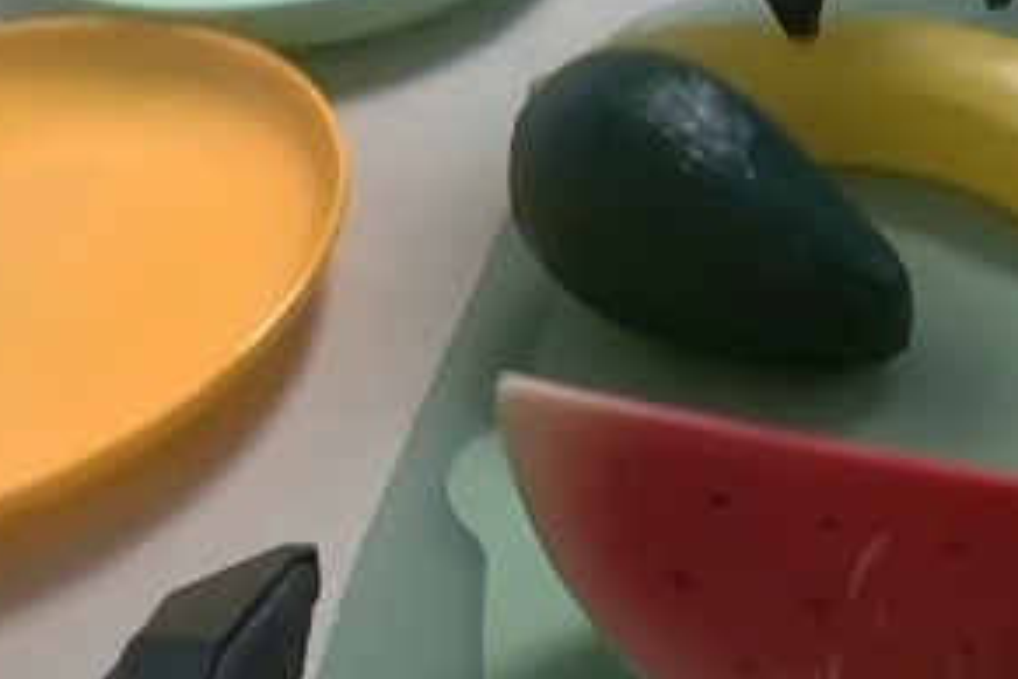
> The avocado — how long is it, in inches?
3.7 inches.
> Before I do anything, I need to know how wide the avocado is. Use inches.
2.0 inches.
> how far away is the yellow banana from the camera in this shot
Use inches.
13.0 inches.
